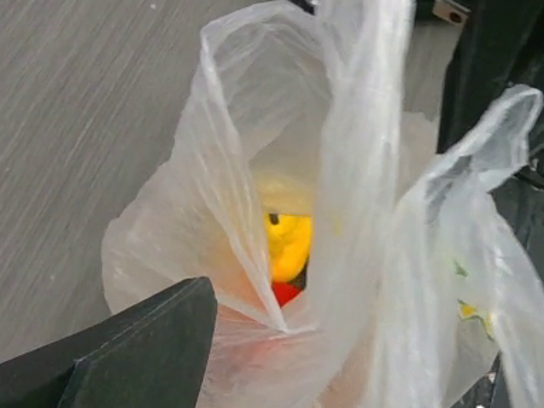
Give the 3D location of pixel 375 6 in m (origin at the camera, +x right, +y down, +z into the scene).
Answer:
(0.024, -0.046, 0.142)

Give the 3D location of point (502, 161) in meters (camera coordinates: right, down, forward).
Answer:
(0.073, -0.014, 0.186)

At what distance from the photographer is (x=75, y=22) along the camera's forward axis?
488mm

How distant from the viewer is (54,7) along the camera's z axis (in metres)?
0.489

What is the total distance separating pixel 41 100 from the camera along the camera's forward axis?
1.517ft

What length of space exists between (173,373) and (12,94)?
0.381m

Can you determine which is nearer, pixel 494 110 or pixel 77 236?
pixel 494 110

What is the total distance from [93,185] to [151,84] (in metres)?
0.089

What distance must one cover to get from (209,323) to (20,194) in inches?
12.74

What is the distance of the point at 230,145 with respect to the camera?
0.703ft

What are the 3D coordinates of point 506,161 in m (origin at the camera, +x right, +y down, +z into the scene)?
(0.075, -0.014, 0.187)

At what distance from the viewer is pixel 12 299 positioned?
415 millimetres

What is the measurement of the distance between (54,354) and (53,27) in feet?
1.393

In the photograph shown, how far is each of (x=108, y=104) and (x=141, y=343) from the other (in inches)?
14.98

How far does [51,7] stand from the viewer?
1.602ft

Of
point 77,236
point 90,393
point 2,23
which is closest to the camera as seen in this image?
point 90,393

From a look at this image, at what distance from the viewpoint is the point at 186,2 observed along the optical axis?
20.17 inches

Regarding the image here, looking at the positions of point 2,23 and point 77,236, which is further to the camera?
point 2,23

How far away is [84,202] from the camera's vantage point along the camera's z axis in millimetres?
444

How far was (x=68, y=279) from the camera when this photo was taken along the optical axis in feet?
1.394

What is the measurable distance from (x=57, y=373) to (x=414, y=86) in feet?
1.574

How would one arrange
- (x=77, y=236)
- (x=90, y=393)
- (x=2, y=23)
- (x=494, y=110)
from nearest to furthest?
(x=90, y=393), (x=494, y=110), (x=77, y=236), (x=2, y=23)
